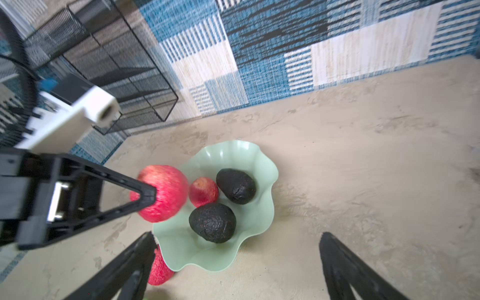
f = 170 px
### If the red apple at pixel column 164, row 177 were pushed a little toward the left edge of the frame, would it get farther from the centre?
yes

### Sharing only one half of the picture, left or right, which half would mostly show the red apple?
left

